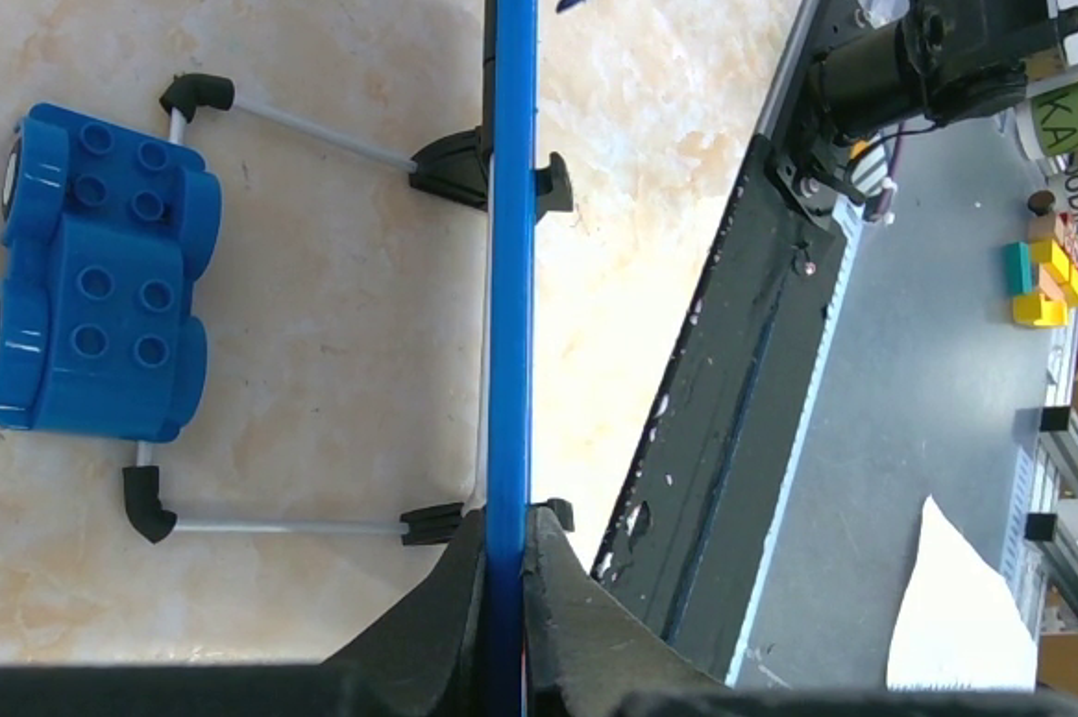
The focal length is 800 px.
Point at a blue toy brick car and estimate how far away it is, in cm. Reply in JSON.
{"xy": [111, 202], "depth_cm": 23.4}
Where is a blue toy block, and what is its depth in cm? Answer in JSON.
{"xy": [1016, 257], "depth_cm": 78.5}
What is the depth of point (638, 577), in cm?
41.1
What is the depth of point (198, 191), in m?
0.244
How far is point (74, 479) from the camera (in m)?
0.245
